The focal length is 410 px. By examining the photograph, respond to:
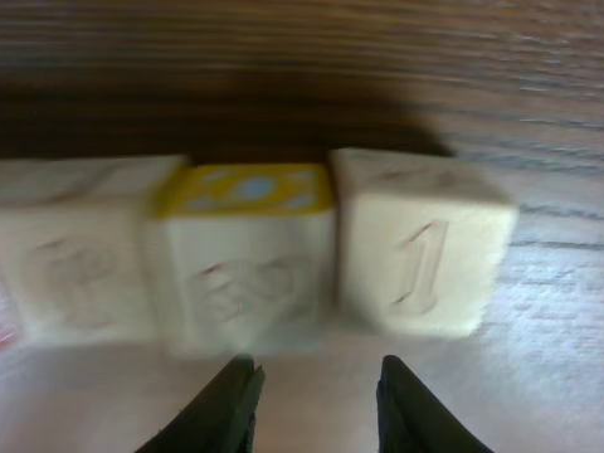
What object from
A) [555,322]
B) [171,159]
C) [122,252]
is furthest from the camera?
[555,322]

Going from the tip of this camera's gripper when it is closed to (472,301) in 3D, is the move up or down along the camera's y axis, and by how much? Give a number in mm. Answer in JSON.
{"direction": "up", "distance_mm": 20}

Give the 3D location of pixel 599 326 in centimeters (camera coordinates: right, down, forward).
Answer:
(9.0, 3.0, 12.0)

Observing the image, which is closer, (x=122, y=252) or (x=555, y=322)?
(x=122, y=252)

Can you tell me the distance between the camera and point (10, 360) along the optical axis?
0.12m

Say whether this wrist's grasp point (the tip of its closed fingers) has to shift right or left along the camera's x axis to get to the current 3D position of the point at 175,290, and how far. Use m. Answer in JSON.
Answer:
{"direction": "left", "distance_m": 0.025}

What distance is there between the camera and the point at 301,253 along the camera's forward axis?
0.230ft

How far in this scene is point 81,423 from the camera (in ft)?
0.43

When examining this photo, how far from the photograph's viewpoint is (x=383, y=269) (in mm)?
74

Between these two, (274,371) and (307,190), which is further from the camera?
(274,371)

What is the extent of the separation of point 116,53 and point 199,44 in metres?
0.02

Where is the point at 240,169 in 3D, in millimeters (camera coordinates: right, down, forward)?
(-13, -12, 89)

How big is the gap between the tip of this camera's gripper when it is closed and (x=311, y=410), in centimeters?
4.5

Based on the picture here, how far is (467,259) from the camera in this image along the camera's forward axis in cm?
7.4

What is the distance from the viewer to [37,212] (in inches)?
2.68

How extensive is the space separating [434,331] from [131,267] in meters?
0.06

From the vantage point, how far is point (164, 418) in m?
0.13

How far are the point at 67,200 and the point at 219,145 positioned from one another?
36 mm

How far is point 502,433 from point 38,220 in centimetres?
15.2

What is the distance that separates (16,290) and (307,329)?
0.05m

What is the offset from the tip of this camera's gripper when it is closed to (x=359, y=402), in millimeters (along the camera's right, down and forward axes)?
(16, 22, 36)

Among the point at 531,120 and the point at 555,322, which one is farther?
the point at 555,322

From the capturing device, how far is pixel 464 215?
7.0 cm

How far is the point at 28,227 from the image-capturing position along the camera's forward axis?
0.07 m

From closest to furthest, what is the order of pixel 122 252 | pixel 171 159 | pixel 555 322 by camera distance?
pixel 122 252 → pixel 171 159 → pixel 555 322

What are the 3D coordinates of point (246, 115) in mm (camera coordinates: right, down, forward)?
(-13, -25, 92)
